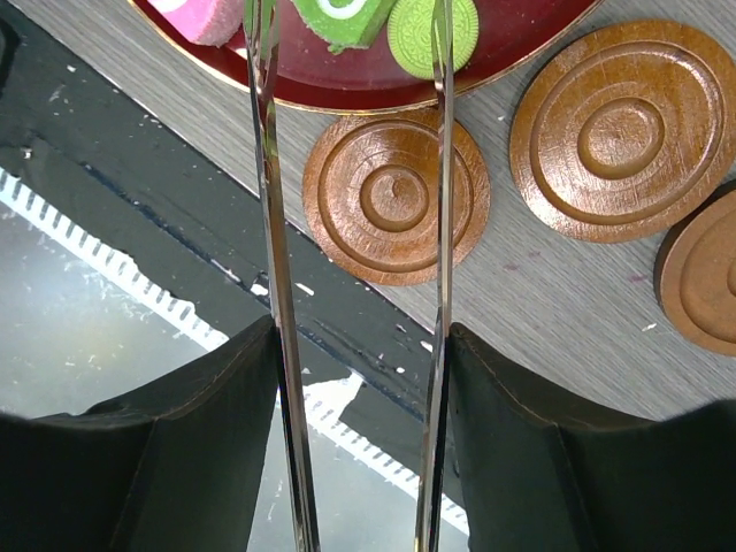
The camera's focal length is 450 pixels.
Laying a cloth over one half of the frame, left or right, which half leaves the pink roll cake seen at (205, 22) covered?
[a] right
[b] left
[b] left
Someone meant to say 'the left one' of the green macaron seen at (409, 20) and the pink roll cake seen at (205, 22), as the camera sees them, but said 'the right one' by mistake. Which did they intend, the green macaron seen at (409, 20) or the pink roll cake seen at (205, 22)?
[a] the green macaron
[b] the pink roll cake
[b] the pink roll cake
